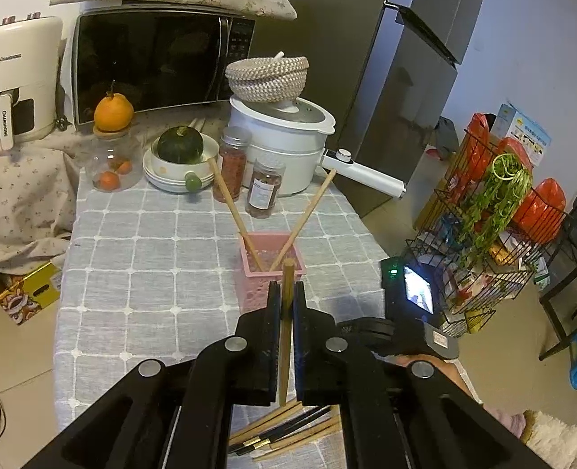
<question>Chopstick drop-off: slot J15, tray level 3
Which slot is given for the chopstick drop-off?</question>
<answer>The chopstick drop-off slot is J15.</answer>
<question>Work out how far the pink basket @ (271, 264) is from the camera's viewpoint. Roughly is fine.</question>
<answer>39 cm.</answer>
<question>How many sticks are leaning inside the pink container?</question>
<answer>There are two sticks leaning in the container.</answer>
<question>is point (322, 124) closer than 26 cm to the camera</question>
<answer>No.</answer>
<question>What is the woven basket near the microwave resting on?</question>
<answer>The woven basket is resting on the lid of the large pot.</answer>
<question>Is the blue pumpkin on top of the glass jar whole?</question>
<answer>The pumpkin is orange, not blue.</answer>
